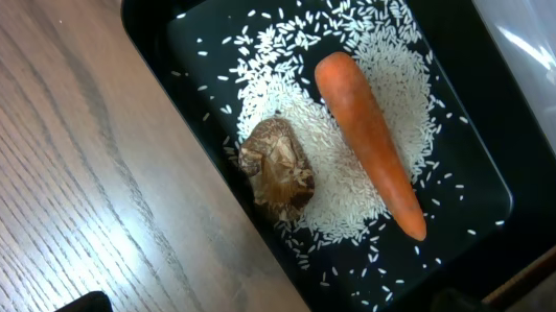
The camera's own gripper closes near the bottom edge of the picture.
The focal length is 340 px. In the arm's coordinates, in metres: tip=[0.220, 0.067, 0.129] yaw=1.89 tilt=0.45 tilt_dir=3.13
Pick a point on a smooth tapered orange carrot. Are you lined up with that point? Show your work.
Smooth tapered orange carrot: pixel (344, 87)
Going straight down, the gripper lands at: (240, 229)
Gap right in the image ≈ 0.062 m
Gap up in the image ≈ 0.092 m
Image right, in the arm's axes = (cos(yaw), sin(yaw)) = (cos(1.89), sin(1.89)) = (-0.314, 0.949)
Image up, in the arm's axes = (-sin(yaw), cos(yaw)) = (-0.949, -0.314)
Move = gap right * image right + gap up * image up = 0.062 * (-0.314, 0.949) + 0.092 * (-0.949, -0.314) = (-0.107, 0.030) m
Goal = tip + move = (0.220, 0.067) + (-0.107, 0.030) = (0.113, 0.097) m
Length of the move = sqrt((-0.107)^2 + 0.030^2) = 0.111 m
Lined up (within 0.02 m)? 0.111 >= 0.02, so no
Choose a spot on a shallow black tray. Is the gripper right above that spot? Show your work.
Shallow black tray: pixel (517, 192)
Going straight down, the gripper lands at: (240, 229)
Gap right in the image ≈ 0.207 m
Gap up in the image ≈ 0.026 m
Image right, in the arm's axes = (cos(yaw), sin(yaw)) = (cos(1.89), sin(1.89)) = (-0.314, 0.949)
Image up, in the arm's axes = (-sin(yaw), cos(yaw)) = (-0.949, -0.314)
Move = gap right * image right + gap up * image up = 0.207 * (-0.314, 0.949) + 0.026 * (-0.949, -0.314) = (-0.090, 0.188) m
Goal = tip + move = (0.220, 0.067) + (-0.090, 0.188) = (0.130, 0.255) m
Length of the move = sqrt((-0.090)^2 + 0.188^2) = 0.208 m
Lined up (within 0.02 m)? 0.208 >= 0.02, so no
